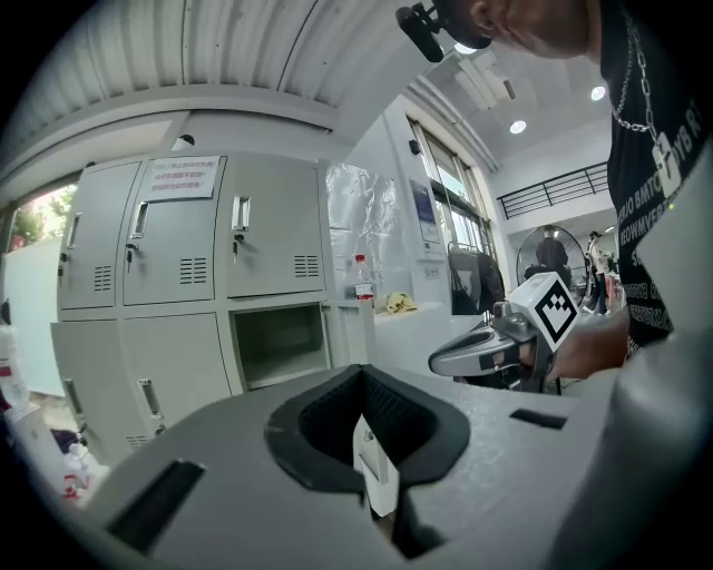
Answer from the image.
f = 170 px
What depth does the camera see point (x=218, y=163) at in centimeters? Answer in JSON.
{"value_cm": 34.0}

What depth does the camera see point (x=299, y=247) at in centimeters? Answer in JSON.
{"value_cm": 45.3}

What depth does the camera see point (x=240, y=232) at in centimeters? Answer in JSON.
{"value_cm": 36.6}

